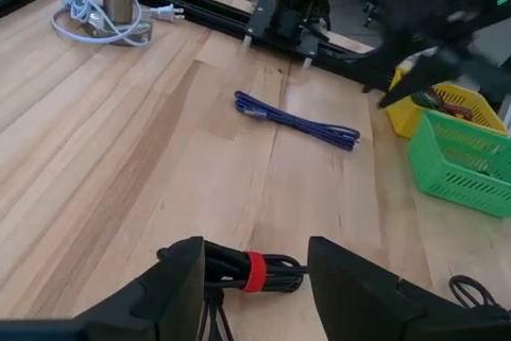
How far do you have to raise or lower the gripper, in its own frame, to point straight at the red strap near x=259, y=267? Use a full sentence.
The TCP, moving up or down in the gripper's frame to center on the red strap near x=259, y=267, needs to go 0.084 m down.
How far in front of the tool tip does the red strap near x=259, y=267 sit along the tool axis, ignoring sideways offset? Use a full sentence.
Measured along the approach axis, the fingertips are short of the red strap near x=259, y=267 by 0.127 m.
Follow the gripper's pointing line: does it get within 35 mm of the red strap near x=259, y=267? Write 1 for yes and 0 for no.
0
